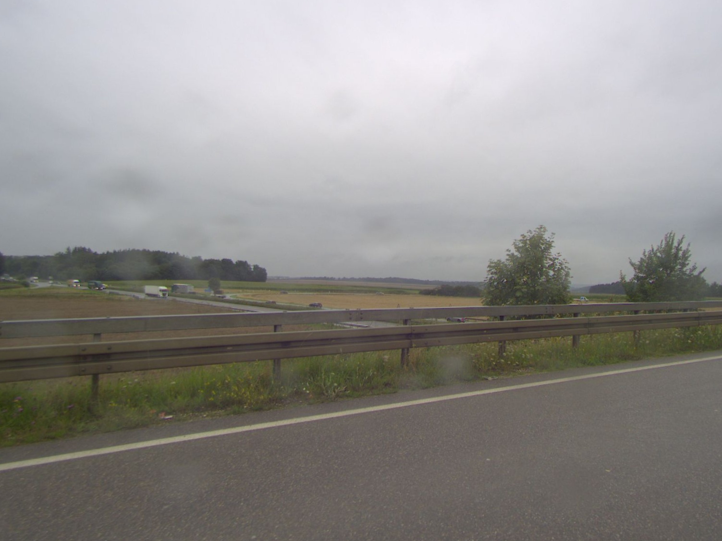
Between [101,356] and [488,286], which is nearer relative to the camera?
[488,286]

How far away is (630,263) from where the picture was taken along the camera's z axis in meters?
27.3

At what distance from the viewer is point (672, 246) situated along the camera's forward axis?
26.8 metres

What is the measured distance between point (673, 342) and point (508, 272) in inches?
240

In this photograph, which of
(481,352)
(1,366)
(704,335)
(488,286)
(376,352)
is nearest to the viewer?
(376,352)

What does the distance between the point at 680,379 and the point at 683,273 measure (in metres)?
23.4

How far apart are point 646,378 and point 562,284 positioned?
30.3 feet

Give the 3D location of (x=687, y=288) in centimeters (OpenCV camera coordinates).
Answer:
(1744, 90, 2506)

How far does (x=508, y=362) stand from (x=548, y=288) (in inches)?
311

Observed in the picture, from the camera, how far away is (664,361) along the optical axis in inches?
315

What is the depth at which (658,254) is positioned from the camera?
26389 millimetres

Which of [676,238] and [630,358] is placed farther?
[676,238]

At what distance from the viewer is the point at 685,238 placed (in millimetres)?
26043

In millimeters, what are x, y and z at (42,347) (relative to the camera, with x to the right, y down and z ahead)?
(-2973, 692, 4445)

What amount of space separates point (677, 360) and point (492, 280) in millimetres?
8386

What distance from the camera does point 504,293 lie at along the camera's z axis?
15.9 meters

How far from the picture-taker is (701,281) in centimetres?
2556

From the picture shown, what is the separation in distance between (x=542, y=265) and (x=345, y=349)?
11192mm

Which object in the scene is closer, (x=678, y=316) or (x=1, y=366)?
(x=678, y=316)

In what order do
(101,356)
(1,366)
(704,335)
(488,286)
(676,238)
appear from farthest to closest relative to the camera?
(101,356), (1,366), (676,238), (488,286), (704,335)

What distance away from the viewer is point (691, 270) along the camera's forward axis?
2617cm

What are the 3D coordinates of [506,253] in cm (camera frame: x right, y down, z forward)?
(513, -56, 1655)

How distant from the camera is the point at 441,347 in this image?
25.2 ft
